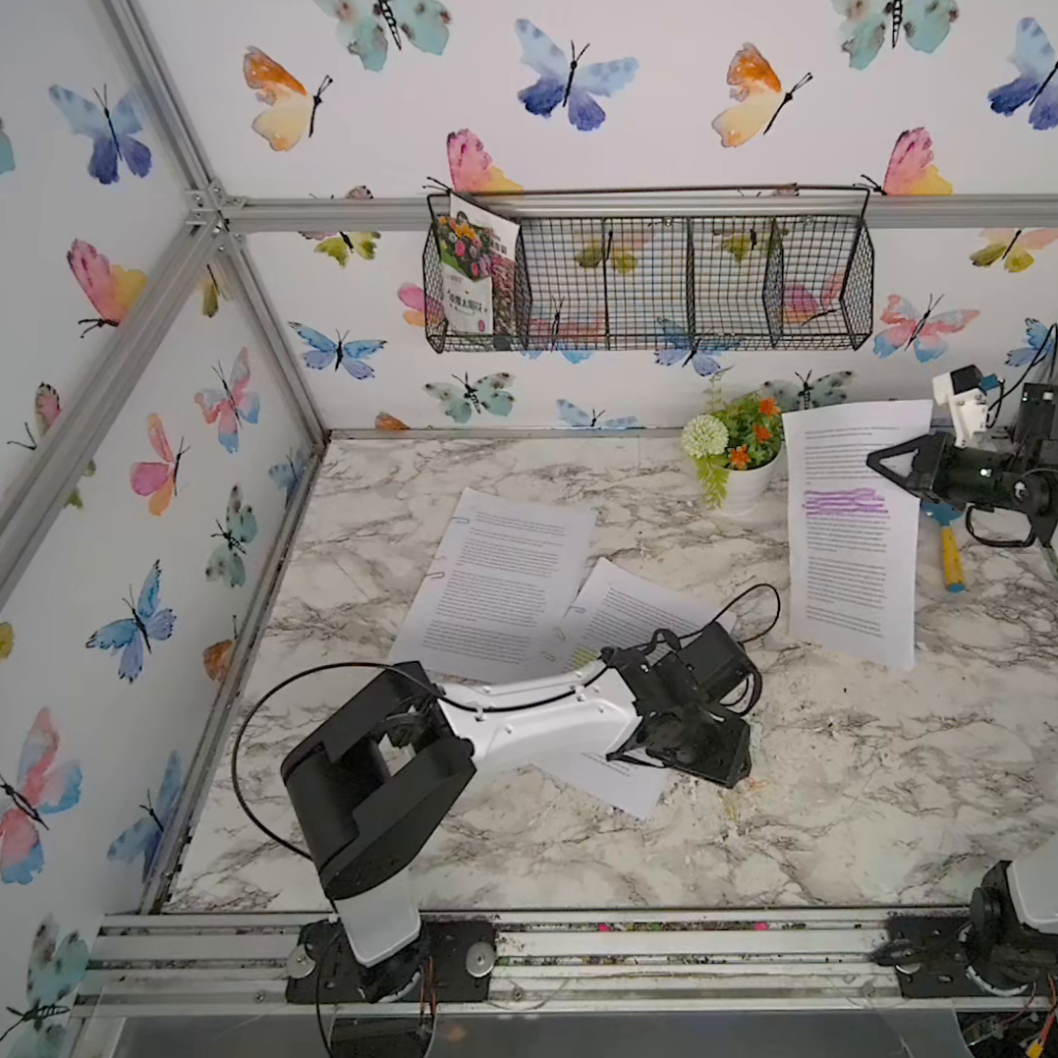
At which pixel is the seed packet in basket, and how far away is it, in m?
(473, 245), 0.901 m
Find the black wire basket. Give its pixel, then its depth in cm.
(727, 265), 98.7 cm
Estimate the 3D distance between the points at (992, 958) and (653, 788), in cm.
36.8
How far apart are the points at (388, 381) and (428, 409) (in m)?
0.077
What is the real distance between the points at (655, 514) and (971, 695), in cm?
49.3
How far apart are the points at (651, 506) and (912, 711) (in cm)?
46.1
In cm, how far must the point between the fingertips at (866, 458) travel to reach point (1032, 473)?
21.4
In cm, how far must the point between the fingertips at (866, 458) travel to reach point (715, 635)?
30.3
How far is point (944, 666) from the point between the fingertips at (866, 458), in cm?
32.4
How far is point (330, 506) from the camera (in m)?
1.147
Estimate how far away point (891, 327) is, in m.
1.121
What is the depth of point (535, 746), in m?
0.532
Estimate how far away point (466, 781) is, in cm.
46.2
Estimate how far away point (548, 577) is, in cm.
104.9
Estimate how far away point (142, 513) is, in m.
0.875
